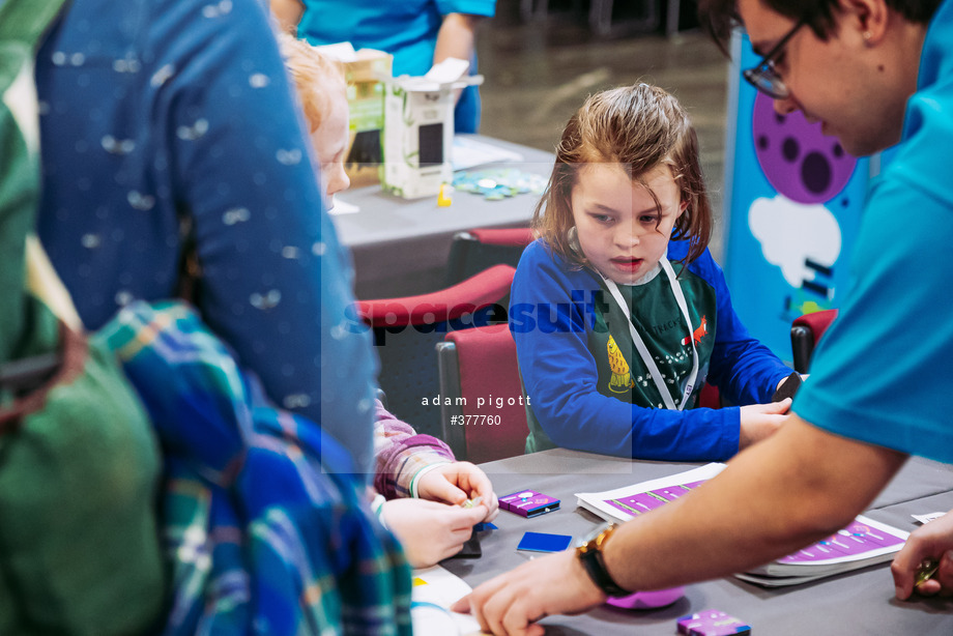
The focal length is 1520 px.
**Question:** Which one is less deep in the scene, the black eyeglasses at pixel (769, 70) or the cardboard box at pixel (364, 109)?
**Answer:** The black eyeglasses.

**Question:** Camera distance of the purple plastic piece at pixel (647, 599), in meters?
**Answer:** Roughly 1.662 meters.

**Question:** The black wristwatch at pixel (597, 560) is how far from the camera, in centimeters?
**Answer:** Roughly 160.7 centimeters.

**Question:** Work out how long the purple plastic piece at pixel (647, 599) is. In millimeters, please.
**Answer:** Roughly 86 millimeters.

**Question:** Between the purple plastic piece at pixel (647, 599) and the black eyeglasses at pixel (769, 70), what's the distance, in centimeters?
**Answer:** Roughly 58.2 centimeters.

